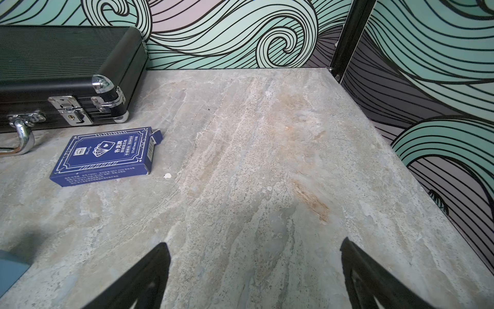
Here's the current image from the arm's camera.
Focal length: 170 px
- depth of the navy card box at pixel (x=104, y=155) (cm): 19.9
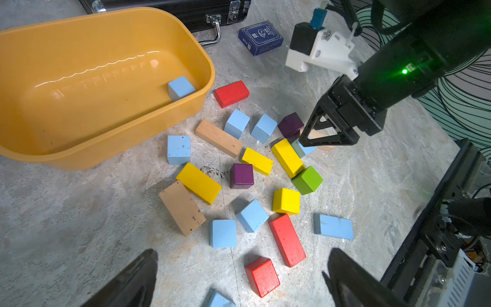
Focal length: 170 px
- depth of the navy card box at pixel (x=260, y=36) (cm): 38.0
